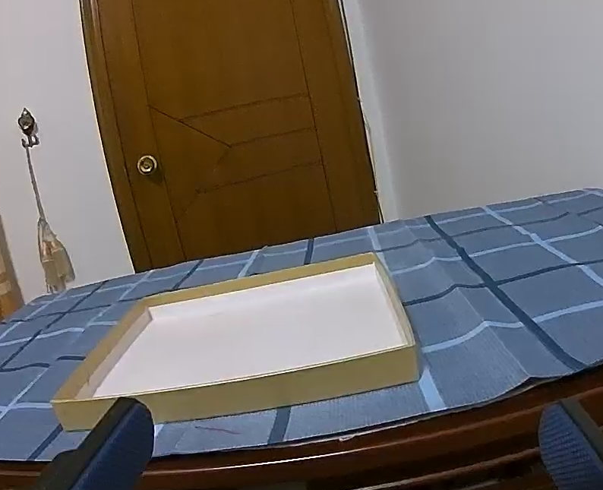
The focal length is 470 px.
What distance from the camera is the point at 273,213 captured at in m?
1.65

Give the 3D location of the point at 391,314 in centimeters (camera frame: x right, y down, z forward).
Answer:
(8.9, 6.8, 45.3)

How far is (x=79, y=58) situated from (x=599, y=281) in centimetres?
159.1

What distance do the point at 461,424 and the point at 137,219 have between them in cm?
142.7

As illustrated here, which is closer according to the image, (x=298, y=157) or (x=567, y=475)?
(x=567, y=475)

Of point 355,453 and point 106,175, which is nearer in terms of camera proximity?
point 355,453

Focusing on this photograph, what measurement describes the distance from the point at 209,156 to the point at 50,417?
1.27 meters

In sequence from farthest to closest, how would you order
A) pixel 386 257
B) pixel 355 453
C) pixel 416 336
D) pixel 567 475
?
1. pixel 386 257
2. pixel 416 336
3. pixel 355 453
4. pixel 567 475

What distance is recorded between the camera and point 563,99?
782 millimetres

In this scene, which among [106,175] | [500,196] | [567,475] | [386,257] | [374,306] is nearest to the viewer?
[567,475]

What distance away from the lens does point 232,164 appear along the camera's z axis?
1.59 metres

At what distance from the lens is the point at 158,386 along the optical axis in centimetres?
40.6

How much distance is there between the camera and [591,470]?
8.0 cm

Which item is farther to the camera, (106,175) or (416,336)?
(106,175)

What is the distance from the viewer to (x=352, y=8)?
5.176ft

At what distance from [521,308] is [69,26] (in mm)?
1608

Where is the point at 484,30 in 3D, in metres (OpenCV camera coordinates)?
(0.419, -0.515, 0.961)

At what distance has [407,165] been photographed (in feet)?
5.10

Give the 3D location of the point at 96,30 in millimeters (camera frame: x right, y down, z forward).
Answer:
(-711, -732, 1371)

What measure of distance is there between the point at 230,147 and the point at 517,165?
95.5cm

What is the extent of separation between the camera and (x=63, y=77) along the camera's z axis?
1.37 meters

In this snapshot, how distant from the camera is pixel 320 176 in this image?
5.503 feet

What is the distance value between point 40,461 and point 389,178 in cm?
155.9
